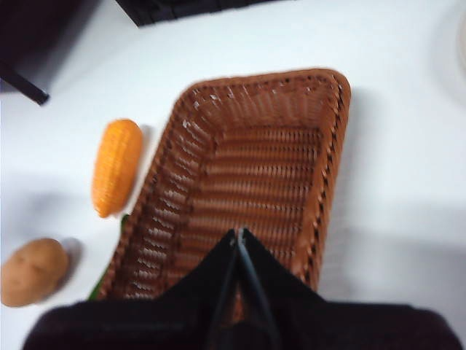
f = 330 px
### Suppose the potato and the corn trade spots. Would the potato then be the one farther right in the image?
yes

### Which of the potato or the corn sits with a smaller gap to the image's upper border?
the corn

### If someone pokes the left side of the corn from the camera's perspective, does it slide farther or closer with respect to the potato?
farther

